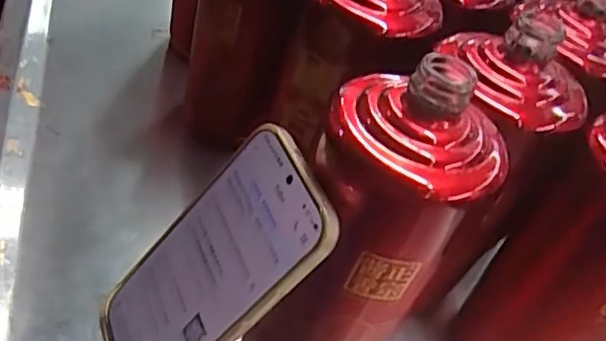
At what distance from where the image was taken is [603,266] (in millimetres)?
337

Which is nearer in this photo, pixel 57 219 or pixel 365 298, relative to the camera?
pixel 365 298

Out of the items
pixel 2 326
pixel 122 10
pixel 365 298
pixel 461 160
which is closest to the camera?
pixel 461 160

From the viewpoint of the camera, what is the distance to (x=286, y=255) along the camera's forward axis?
11.05 inches

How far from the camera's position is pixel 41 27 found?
0.575 m

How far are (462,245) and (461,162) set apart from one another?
129 mm

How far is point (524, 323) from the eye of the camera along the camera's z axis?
1.231ft

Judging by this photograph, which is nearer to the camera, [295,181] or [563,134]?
[295,181]

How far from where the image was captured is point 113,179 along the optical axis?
45.2cm

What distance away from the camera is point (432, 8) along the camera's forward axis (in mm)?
384

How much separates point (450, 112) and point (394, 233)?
0.060 metres

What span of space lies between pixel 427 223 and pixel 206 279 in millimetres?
111

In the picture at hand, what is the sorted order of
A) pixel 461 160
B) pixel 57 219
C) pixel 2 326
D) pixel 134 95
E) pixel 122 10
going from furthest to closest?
pixel 122 10 > pixel 134 95 > pixel 57 219 > pixel 2 326 > pixel 461 160

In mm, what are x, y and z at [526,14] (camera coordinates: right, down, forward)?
(110, -78, 331)

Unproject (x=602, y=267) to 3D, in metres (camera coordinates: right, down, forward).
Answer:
(0.148, 0.049, 0.337)

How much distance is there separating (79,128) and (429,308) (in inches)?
11.14

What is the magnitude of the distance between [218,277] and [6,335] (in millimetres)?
138

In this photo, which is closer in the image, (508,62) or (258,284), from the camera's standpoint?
(258,284)

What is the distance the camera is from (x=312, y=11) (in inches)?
15.34

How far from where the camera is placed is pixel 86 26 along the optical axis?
1.066 metres

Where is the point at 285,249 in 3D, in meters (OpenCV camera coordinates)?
(-0.008, 0.035, 0.282)

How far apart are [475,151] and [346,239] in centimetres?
7.2

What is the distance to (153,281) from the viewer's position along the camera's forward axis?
0.341m
